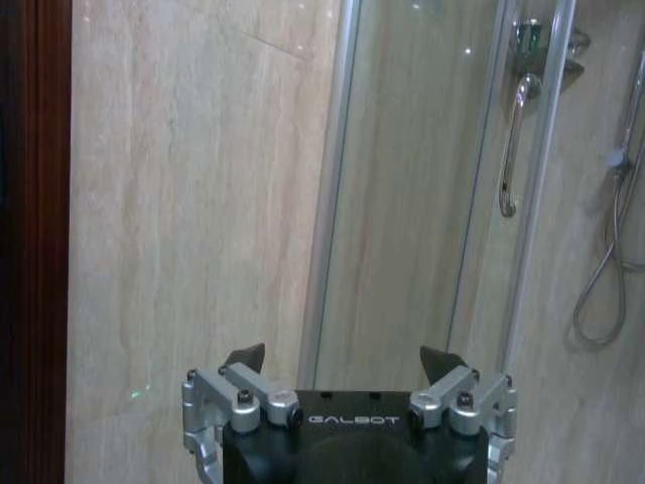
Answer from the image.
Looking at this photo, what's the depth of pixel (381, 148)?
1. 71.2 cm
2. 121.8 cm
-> 1. 71.2 cm
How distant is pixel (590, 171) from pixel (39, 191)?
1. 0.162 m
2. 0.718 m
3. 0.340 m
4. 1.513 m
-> 4. 1.513 m
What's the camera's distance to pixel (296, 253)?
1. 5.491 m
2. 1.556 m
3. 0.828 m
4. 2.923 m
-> 3. 0.828 m
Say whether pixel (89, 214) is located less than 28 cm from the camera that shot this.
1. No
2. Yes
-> 1. No
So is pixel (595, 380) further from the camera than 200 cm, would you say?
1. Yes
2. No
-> 2. No
